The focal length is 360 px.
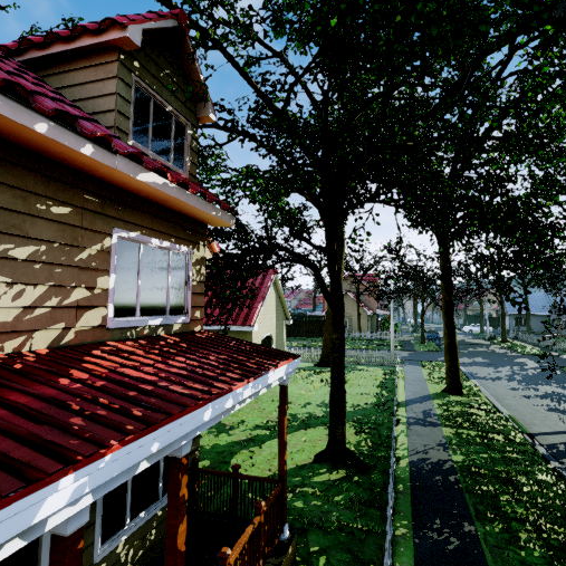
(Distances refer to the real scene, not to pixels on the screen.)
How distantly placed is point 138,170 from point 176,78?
2740 mm

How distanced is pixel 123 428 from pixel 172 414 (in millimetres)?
456

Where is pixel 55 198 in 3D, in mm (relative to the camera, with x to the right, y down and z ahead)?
(-2645, -996, 4282)

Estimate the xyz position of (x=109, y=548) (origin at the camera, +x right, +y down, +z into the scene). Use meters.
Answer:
(-2.32, 3.58, 5.10)

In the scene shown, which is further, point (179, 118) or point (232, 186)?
point (232, 186)

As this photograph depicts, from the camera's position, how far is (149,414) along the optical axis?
10.0 ft

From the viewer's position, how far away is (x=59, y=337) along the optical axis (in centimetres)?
437

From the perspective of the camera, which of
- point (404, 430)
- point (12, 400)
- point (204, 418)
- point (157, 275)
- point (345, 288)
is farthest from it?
point (345, 288)

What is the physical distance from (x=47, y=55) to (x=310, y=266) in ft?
26.2

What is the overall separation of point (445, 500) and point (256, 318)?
41.5 ft

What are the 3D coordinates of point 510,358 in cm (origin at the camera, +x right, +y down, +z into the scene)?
(2024, 671, 3090)

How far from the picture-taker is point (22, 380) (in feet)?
10.7

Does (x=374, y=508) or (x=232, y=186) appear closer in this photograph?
(x=374, y=508)

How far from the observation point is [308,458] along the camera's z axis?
34.5 ft

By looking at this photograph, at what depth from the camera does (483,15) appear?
470 cm

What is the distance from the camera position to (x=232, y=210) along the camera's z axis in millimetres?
7550

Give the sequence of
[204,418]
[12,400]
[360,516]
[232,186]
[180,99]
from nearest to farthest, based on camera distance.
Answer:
[12,400]
[204,418]
[180,99]
[360,516]
[232,186]

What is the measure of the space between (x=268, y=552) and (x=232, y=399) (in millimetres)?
3374

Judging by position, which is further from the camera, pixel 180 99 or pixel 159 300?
pixel 180 99

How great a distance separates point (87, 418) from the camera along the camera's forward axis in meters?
2.79

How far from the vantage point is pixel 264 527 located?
5629mm

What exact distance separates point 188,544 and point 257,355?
3448 millimetres

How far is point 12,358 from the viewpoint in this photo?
370 cm
